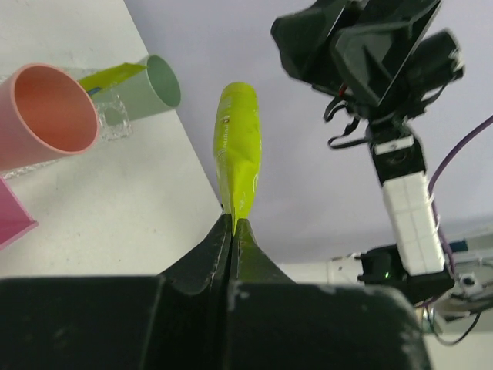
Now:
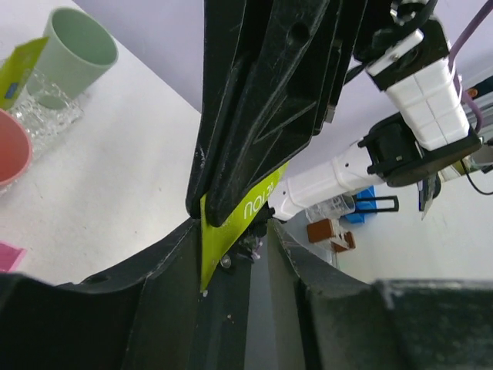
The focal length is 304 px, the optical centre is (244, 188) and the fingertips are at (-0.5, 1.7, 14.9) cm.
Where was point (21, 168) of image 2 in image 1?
[84, 148]
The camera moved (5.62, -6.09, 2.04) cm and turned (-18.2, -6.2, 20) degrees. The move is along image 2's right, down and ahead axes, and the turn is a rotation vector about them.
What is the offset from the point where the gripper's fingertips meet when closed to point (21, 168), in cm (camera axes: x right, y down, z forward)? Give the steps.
Match in image 1: (84, 148)
Lens distortion: small
Without the rotation = (84, 148) rotated by (18.2, 6.2, -20) degrees = (94, 104)
Disparity in x = 94 - 21 = 73 px
Pixels from centre = 94 - 244 = -150 px
Depth = (focal length × move right - pixels from centre × move ahead) / disparity = (304 × 5.62 - (-150) × 2.04) / 73 = (1708.48 - (-306)) / 73 = 2014.48 / 73 = 27.6 cm
Right of the camera ≈ -20.5 cm
Down from the camera ≈ -1.8 cm
From the fingertips = (right, down, depth) - fingertips = (-20.5, -1.8, 27.6) - (-0.5, 1.7, 14.9) = (-20.0, -3.5, 12.7) cm
Between the fingers? no
